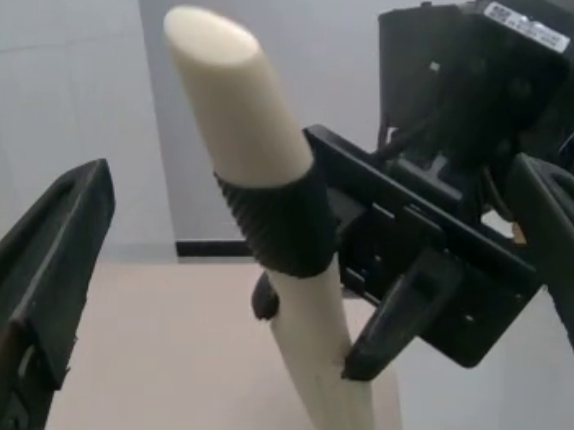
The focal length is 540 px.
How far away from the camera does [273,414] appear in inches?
22.25

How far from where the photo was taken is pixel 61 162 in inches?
39.47

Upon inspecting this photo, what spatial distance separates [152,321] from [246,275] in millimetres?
176

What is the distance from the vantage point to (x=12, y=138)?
2.792ft

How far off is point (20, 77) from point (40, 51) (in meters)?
0.09

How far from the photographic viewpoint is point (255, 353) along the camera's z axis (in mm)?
670

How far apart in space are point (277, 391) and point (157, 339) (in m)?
0.20

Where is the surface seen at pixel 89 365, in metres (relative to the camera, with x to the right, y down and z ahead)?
(-0.249, 0.189, 0.662)

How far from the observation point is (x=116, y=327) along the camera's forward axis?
2.431 feet

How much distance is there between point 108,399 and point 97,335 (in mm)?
143

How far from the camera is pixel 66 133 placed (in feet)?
3.38

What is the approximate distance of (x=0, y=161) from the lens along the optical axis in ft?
2.70

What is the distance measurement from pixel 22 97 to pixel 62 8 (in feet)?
0.81

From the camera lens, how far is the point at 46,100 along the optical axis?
95.0 cm

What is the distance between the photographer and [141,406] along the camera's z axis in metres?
0.58

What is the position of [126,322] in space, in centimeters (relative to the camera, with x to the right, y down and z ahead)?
(-22.9, 15.4, 75.4)

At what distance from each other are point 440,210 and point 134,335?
60.3cm

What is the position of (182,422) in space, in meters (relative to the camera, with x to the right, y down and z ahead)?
(-0.111, 0.219, 0.560)
